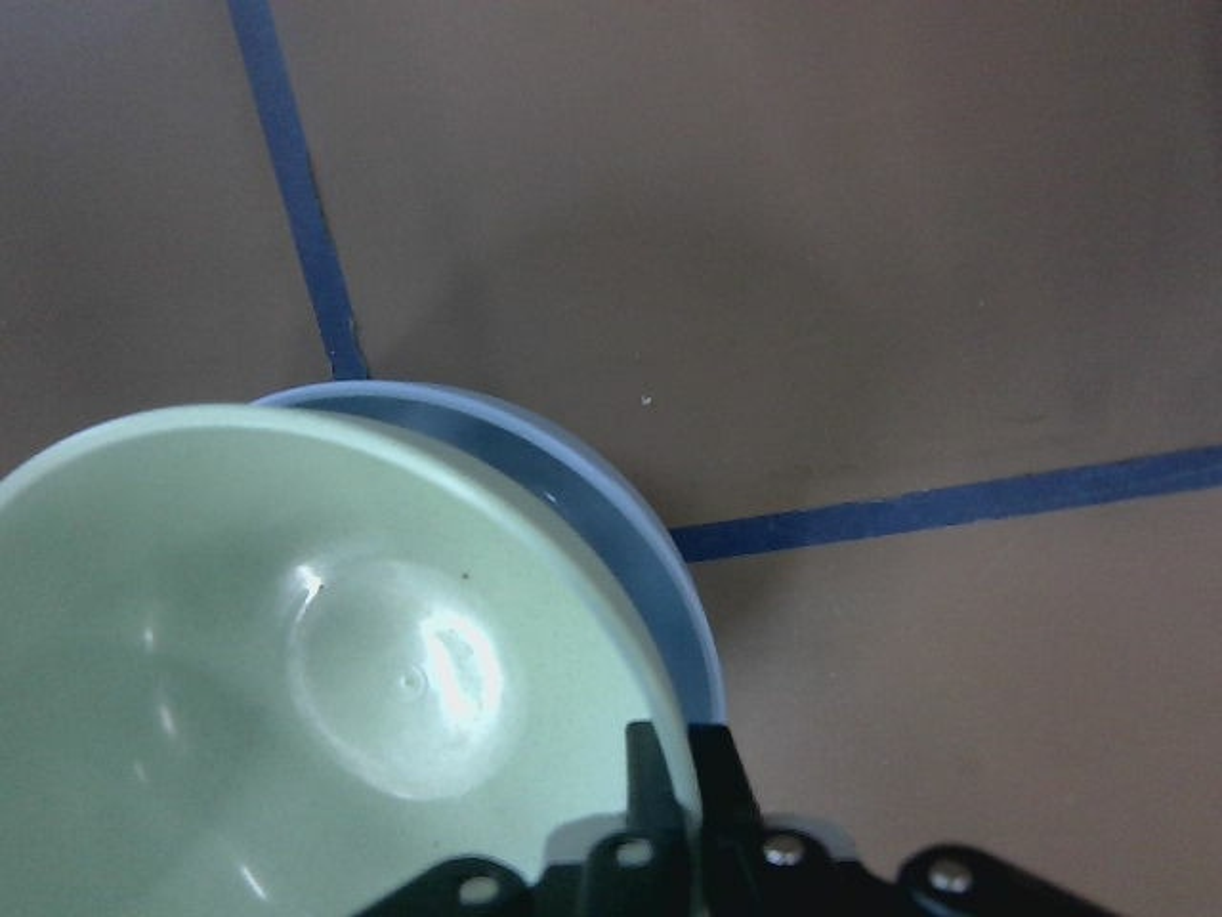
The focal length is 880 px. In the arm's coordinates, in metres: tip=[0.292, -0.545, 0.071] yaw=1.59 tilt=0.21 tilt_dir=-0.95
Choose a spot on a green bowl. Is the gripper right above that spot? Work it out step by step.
Green bowl: at (316, 663)
Where the gripper would land: (711, 624)
Error right in the picture ≈ -0.085 m
Error up in the picture ≈ 0.006 m, after correcting for the viewing angle (in raw pixels, the point is below the landing spot)
Picture right, in the arm's axes = (cos(yaw), sin(yaw)) = (cos(1.59), sin(1.59)) = (-0.019, 1.000)
Picture up, in the arm's axes = (-sin(yaw), cos(yaw)) = (-1.000, -0.019)
Move = error right × picture right + error up × picture up = -0.085 × (-0.019, 1.000) + 0.006 × (-1.000, -0.019) = (-0.004, -0.085) m
Goal = tip + move = (0.292, -0.545) + (-0.004, -0.085) = (0.288, -0.630) m
Distance to move = √((-0.004)² + (-0.085)²) = 0.085 m
Lined up (within 0.02 m)? 0.085 ≥ 0.02, so no
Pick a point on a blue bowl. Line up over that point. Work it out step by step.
Blue bowl: at (493, 430)
Where the gripper would land: (711, 624)
Error right in the picture ≈ -0.051 m
Error up in the picture ≈ 0.054 m
Picture right, in the arm's axes = (cos(yaw), sin(yaw)) = (cos(1.59), sin(1.59)) = (-0.019, 1.000)
Picture up, in the arm's axes = (-sin(yaw), cos(yaw)) = (-1.000, -0.019)
Move = error right × picture right + error up × picture up = -0.051 × (-0.019, 1.000) + 0.054 × (-1.000, -0.019) = (-0.053, -0.052) m
Goal = tip + move = (0.292, -0.545) + (-0.053, -0.052) = (0.239, -0.597) m
Distance to move = √((-0.053)² + (-0.052)²) = 0.074 m
Lined up already (within 0.02 m)? 0.074 ≥ 0.02, so no
